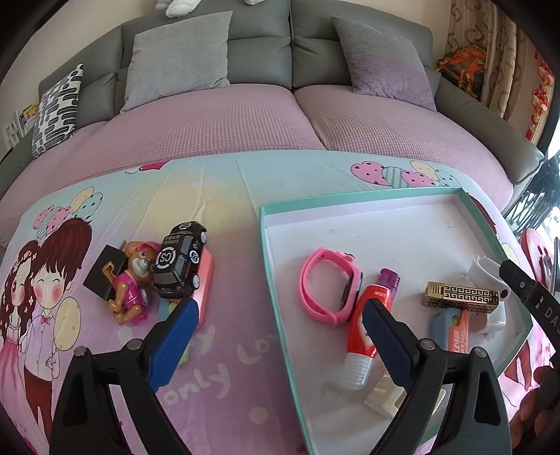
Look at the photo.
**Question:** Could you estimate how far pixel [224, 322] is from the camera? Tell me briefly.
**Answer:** 15.9 centimetres, roughly.

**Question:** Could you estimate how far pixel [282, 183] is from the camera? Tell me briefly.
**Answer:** 24.9 centimetres, roughly.

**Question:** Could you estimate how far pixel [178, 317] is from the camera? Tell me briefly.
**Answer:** 8.6 centimetres, roughly.

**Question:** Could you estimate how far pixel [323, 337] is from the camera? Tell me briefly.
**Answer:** 14.9 centimetres, roughly.

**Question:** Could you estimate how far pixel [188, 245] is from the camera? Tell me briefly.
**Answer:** 15.4 centimetres, roughly.

